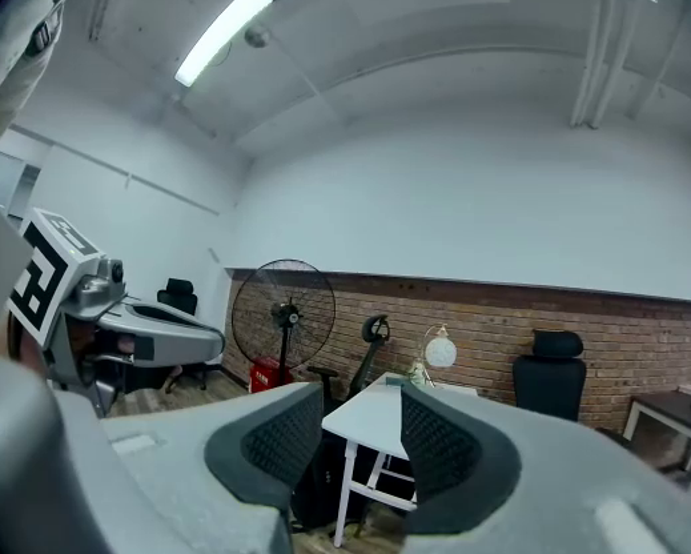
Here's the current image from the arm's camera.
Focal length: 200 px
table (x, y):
366,418
